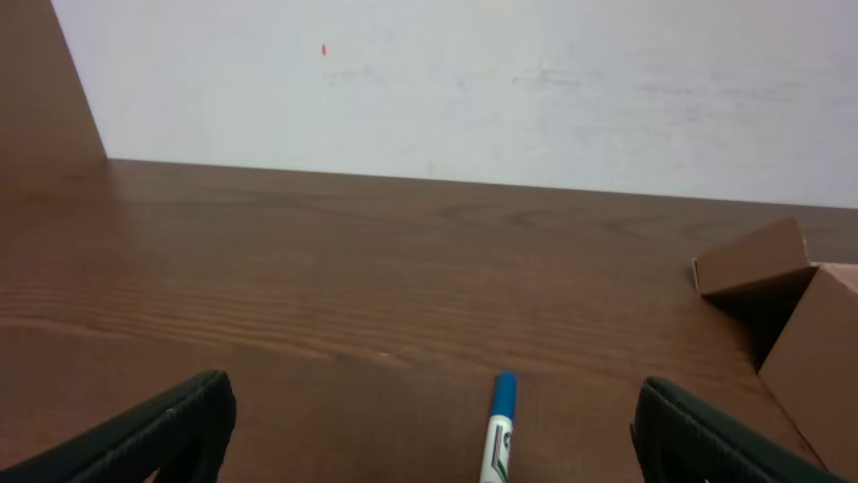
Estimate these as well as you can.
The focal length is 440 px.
In the gripper's forward direction, the gap from the tips to the blue marker measures 0.111 metres.
In my own camera frame, to point at the blue marker I have to go down.
The blue cap lies roughly 0.226 metres from the fingertips.
The remaining forward travel before the fingers are even with the box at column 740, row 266 is 0.236 metres.
Measured left/right from the fingertips, the blue marker sits 0.041 metres to the right.
The left/right displacement of the box relative to the tool tip is 0.251 metres to the right.
